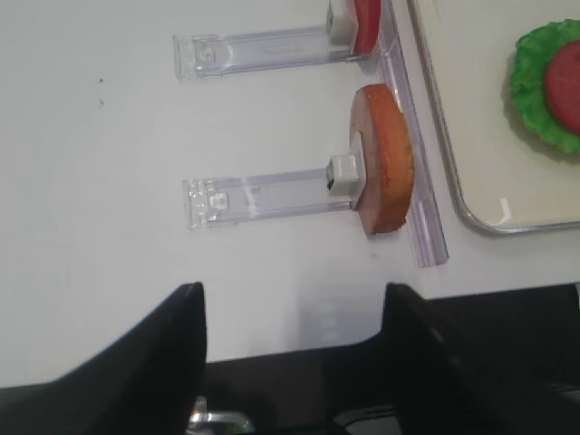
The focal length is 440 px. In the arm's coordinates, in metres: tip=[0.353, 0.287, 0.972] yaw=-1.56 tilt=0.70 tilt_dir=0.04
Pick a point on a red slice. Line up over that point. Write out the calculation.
Red slice: at (563, 74)
Going straight down, the gripper lands at: (298, 327)
Offset right in the picture: about 0.203 m
Offset up in the picture: about 0.181 m
Picture right, in the arm's axes = (cos(yaw), sin(yaw)) = (cos(-1.56), sin(-1.56)) = (0.011, -1.000)
Picture up, in the arm's axes = (-sin(yaw), cos(yaw)) = (1.000, 0.011)
Move = offset right * picture right + offset up * picture up = 0.203 * (0.011, -1.000) + 0.181 * (1.000, 0.011) = (0.183, -0.201) m
New position = tip + move = (0.353, 0.287) + (0.183, -0.201) = (0.536, 0.086) m
Distance to move = sqrt(0.183^2 + (-0.201)^2) = 0.272 m
Already lined up (within 0.02 m)? 0.272 >= 0.02, so no
